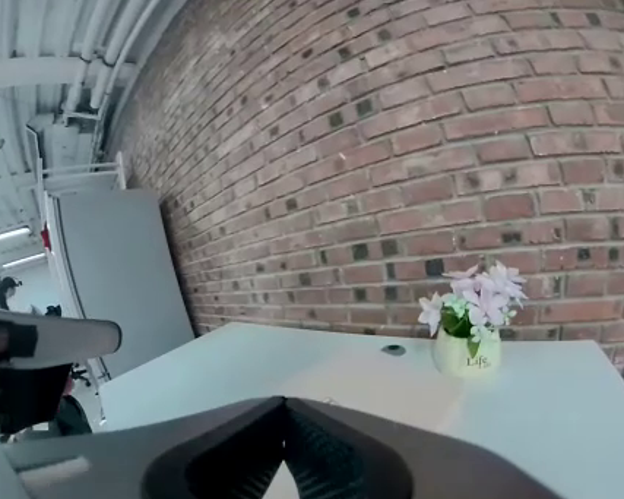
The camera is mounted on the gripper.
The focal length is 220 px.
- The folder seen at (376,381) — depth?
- Roughly 370 millimetres.
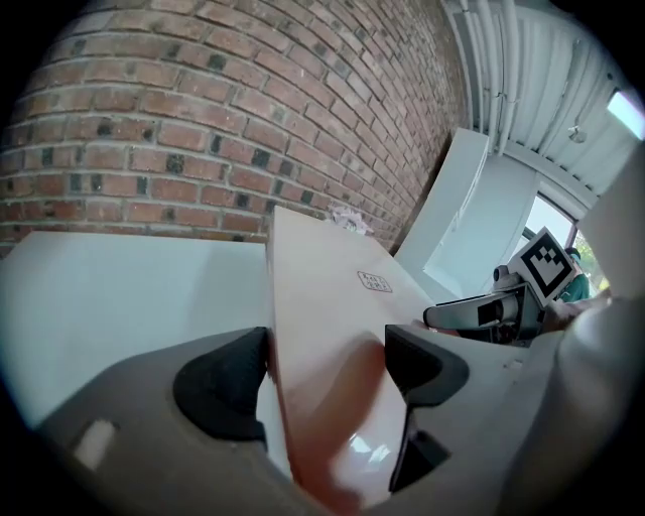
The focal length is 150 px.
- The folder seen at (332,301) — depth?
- Roughly 111 millimetres.
